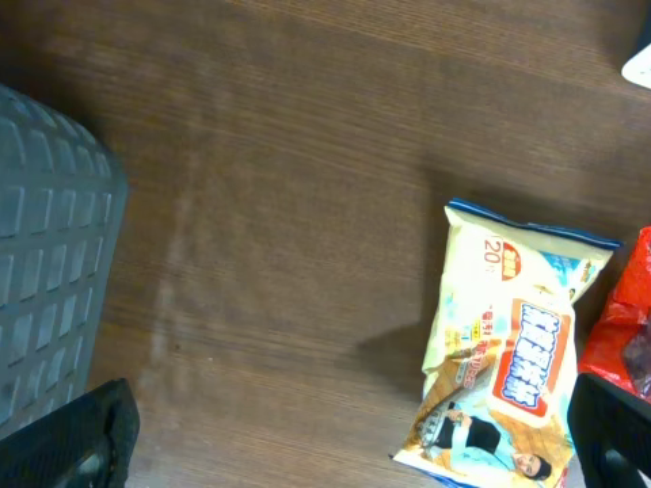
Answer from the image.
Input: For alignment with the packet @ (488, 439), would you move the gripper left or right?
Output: right
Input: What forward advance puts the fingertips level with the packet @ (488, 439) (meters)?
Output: ~0.148 m
